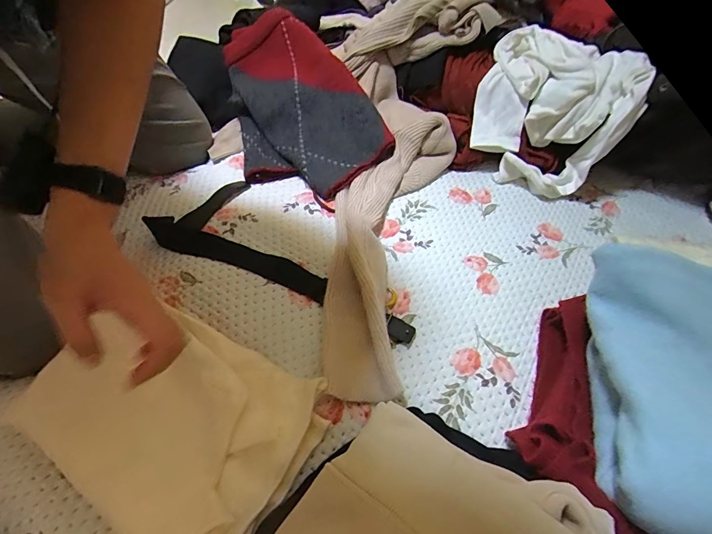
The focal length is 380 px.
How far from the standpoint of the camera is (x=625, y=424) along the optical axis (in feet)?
1.067

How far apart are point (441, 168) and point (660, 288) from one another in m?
0.376

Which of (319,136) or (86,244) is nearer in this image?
(86,244)

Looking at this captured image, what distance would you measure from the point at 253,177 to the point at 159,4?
0.931 feet

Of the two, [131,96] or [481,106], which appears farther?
[481,106]

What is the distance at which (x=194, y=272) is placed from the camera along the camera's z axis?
1.695 ft

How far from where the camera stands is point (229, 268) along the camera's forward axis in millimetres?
521

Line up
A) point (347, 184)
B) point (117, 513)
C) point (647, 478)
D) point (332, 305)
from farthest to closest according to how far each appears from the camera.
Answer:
point (347, 184) > point (332, 305) > point (117, 513) > point (647, 478)

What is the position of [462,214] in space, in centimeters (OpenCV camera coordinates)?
(17.5, -8.7, 62.9)

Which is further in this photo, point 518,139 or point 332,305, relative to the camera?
point 518,139

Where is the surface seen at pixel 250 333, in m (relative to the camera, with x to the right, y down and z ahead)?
(-0.130, 0.083, 0.472)

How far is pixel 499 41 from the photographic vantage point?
2.352 feet

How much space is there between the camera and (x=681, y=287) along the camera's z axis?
388 mm

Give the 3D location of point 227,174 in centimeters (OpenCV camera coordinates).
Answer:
(-22.2, -16.0, 66.2)

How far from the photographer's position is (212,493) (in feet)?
1.169

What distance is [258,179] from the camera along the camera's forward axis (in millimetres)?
633

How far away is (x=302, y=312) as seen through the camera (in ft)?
1.618

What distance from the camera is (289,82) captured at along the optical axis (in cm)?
69.4

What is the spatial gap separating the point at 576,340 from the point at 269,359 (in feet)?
1.186

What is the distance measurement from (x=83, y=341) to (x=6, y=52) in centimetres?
33.5

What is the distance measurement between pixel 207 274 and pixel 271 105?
0.335 metres

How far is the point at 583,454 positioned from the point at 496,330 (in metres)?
0.177

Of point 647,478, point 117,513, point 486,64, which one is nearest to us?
point 647,478
